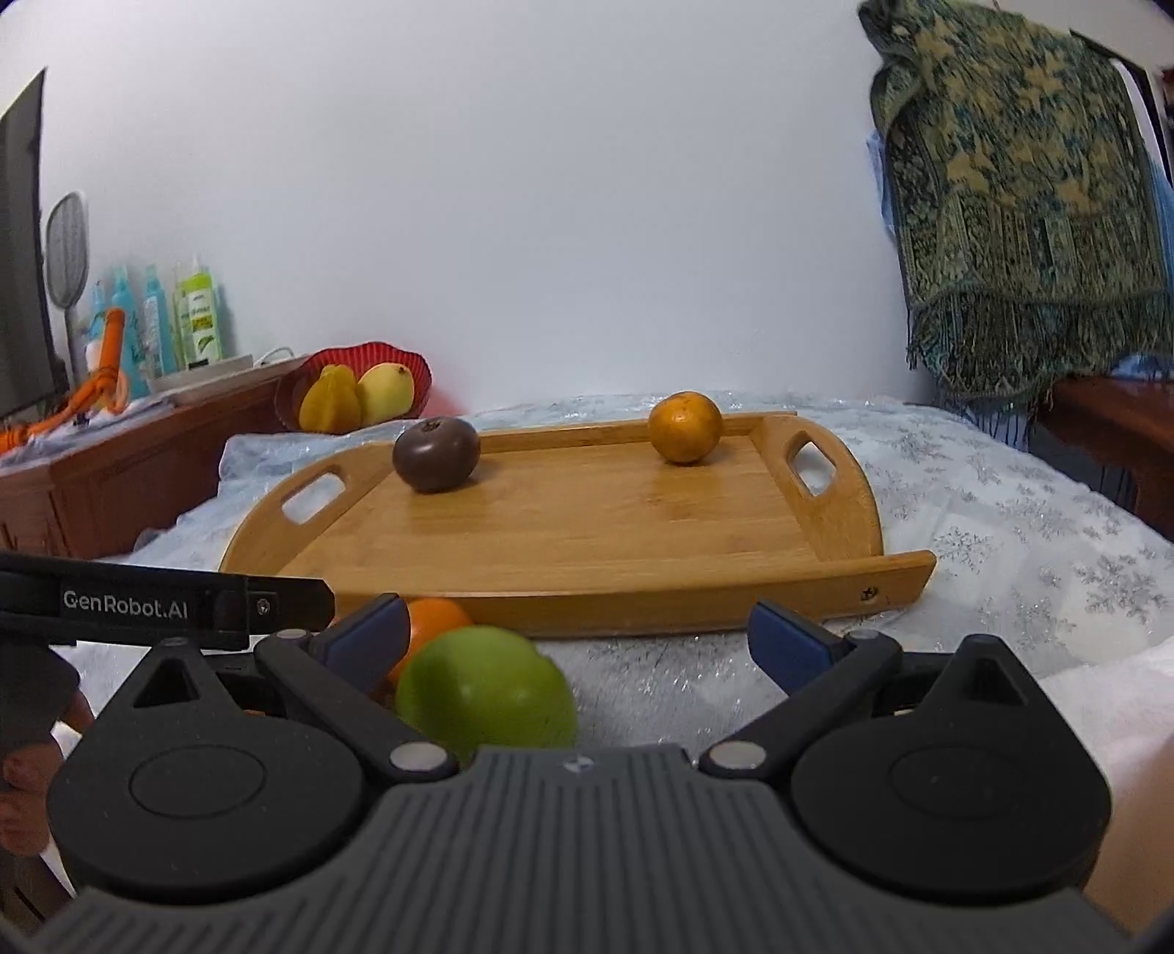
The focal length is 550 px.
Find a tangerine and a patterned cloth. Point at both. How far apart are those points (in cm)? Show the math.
Tangerine: pixel (687, 422), depth: about 36.2 cm
Patterned cloth: pixel (984, 177), depth: about 50.4 cm
Difference in the image plane: about 59.1 cm
Depth difference = 50.4 - 36.2 = 14.2 cm
Straight-line distance = sqrt(difference in the image plane^2 + depth difference^2) = sqrt(59.1^2 + 14.2^2) = 60.8 cm
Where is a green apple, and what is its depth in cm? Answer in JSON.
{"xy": [475, 687], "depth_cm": 14.5}
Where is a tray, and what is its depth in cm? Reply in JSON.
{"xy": [572, 531], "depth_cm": 30.3}
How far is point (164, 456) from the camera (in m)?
0.47
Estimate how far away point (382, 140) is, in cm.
70.4
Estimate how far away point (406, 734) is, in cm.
6.2
